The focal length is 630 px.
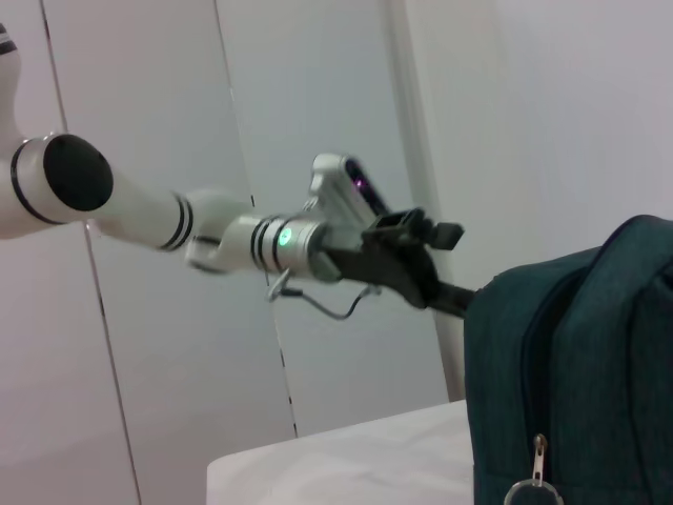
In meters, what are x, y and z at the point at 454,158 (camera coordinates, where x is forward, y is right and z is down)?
(1.160, 0.202, -0.175)

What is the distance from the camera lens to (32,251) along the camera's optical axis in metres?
1.311

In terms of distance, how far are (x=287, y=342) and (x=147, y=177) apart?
46.5 centimetres

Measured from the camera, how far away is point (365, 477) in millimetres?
619

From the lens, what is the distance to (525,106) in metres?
0.920

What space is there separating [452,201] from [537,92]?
1.139ft

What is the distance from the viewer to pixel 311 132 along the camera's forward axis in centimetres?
135.1

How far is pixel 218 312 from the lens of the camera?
4.578ft

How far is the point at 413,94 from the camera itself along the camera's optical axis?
1.291 meters

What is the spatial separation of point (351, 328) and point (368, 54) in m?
0.588

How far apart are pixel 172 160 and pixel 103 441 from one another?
0.616 meters

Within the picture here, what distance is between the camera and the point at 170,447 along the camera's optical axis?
4.617 ft

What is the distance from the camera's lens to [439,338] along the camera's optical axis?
4.575 ft

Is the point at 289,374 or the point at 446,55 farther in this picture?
the point at 289,374

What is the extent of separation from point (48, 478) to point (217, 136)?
80.1 centimetres

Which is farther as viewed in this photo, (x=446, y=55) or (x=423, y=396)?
(x=423, y=396)

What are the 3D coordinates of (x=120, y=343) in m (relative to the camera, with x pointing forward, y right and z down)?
(1.361, -0.474, 0.190)

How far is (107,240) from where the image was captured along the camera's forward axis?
1349mm

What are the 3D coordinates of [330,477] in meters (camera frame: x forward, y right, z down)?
(0.632, -0.013, 0.220)

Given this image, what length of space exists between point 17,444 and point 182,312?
0.423 meters

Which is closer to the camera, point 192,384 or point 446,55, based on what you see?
point 446,55
